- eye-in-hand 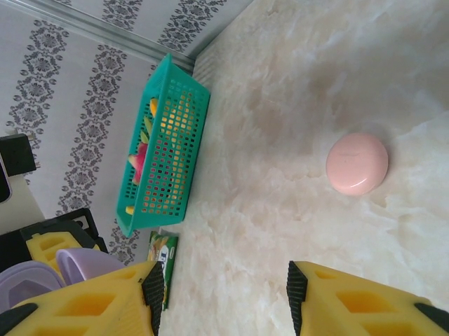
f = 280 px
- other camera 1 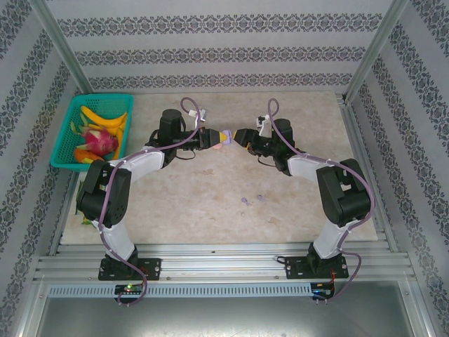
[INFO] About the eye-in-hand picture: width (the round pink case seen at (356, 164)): 4.6 centimeters.
